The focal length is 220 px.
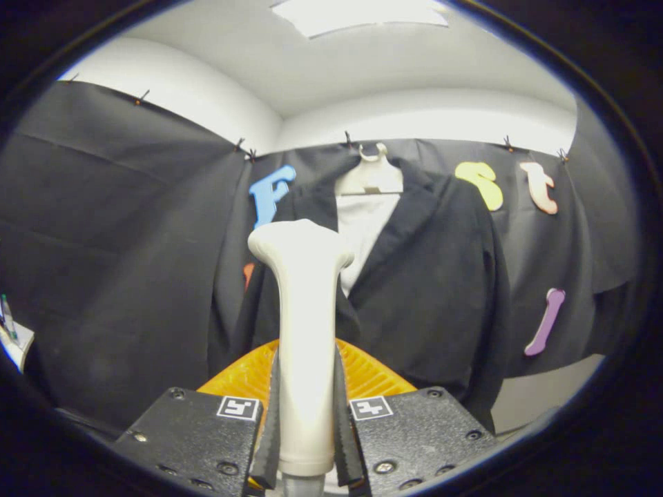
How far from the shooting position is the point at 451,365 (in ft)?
0.756

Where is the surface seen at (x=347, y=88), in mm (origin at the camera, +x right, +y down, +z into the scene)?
(211, -1844, 1644)

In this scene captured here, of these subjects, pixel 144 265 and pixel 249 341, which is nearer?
pixel 249 341

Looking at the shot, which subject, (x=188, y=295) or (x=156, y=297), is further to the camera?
(x=188, y=295)

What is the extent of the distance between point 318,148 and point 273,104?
160.8 cm

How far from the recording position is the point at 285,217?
41.8 centimetres

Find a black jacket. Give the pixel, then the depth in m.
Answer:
(436, 290), 0.281 m

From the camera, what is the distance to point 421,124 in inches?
52.32

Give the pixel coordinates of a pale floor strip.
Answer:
(546, 393)

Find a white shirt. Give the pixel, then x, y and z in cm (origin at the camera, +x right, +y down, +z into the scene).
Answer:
(362, 235), at (5.2, -2.5, 36.2)

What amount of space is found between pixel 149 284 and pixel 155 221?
0.282 metres

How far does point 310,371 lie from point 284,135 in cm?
249.0

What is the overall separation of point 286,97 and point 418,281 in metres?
2.521

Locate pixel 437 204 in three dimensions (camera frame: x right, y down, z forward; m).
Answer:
(0.172, -0.080, 0.323)

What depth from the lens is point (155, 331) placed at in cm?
57.2

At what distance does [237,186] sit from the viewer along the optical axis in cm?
105.9

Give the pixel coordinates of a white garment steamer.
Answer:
(304, 331)

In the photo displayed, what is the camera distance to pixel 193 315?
733 mm

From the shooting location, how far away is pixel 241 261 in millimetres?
921

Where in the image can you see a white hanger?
[370, 176]

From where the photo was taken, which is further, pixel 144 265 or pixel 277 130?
pixel 277 130

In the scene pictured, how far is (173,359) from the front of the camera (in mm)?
593
